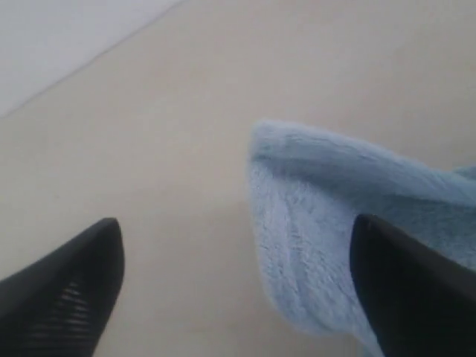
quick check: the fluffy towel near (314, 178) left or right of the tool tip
Right for the fluffy towel near (314, 178).

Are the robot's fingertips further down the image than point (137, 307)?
No.

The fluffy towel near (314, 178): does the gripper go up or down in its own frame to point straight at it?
Shift down.

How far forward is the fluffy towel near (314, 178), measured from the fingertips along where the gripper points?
Roughly 12.1 cm ahead of the tips.

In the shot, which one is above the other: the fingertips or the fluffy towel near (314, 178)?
The fluffy towel near (314, 178) appears above the fingertips in the shot.

